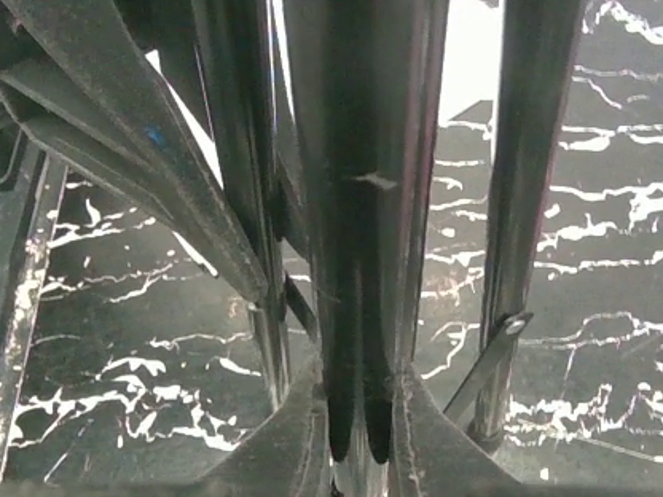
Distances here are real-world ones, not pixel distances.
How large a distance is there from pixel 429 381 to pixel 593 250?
13.3 cm

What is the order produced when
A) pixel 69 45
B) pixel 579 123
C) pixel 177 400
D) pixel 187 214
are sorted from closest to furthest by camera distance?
pixel 69 45
pixel 187 214
pixel 177 400
pixel 579 123

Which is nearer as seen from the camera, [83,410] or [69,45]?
[69,45]

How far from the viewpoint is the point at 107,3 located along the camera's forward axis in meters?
0.122

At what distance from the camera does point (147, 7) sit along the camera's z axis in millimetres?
162

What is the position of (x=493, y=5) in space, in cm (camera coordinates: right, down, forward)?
(12.9, -19.3, 50.2)

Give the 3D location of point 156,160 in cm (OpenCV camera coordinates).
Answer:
(-3.7, -1.9, 13.9)

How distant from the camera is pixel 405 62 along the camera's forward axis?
0.065m

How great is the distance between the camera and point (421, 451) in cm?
8.7

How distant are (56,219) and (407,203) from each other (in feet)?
1.314

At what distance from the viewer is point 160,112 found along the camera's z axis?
0.134 meters

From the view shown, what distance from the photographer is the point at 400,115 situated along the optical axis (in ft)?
0.228

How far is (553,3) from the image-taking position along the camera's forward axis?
0.293 ft

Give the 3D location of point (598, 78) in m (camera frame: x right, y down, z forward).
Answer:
(0.194, -0.123, 0.449)

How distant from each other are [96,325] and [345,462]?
0.972 feet

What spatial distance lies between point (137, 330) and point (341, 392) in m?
0.292

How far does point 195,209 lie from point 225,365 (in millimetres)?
229

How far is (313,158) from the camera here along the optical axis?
7.7 centimetres

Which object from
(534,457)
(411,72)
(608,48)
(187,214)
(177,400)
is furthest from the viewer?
(608,48)

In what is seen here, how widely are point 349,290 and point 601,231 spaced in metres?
0.335

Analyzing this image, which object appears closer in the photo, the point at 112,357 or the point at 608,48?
the point at 112,357

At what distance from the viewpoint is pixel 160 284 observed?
393 mm
